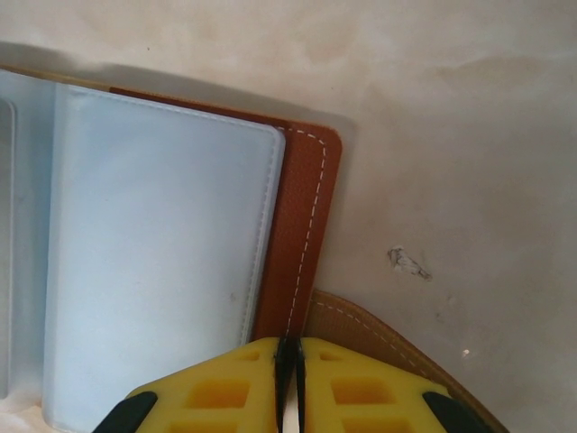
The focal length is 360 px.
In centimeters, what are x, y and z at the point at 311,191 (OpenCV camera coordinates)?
(0.5, -0.7, 8.4)

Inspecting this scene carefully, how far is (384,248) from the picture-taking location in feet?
0.287

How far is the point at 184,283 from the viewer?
0.089 meters

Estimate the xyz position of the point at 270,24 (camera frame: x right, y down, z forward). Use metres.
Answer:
(-0.004, -0.046, 0.084)

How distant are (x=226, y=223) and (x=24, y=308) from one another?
0.065 meters

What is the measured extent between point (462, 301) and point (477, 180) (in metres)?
0.029

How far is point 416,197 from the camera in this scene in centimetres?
8.4

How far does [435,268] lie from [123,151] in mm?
80

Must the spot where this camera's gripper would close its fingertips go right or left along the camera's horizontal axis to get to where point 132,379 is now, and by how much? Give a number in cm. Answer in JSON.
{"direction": "left", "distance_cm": 4.4}

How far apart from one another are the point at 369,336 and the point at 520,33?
0.076 meters

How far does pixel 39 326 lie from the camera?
3.97 inches

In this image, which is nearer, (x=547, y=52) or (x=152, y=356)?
(x=547, y=52)

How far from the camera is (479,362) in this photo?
0.287ft

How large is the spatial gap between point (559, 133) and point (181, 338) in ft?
0.332

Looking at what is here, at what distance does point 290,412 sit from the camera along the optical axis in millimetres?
98

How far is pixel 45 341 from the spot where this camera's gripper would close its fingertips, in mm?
71

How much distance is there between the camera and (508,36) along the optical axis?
75 millimetres

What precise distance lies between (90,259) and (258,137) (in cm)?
5.5

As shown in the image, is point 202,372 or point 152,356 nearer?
point 202,372

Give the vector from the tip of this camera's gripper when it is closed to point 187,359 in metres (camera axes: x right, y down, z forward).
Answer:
(-0.028, 0.002, 0.000)

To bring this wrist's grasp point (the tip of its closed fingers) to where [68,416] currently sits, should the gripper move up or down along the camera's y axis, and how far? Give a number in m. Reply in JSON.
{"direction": "down", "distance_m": 0.023}

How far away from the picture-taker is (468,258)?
0.275 feet

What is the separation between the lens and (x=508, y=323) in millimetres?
84

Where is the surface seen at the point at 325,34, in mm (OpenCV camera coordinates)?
(8, -43, 82)
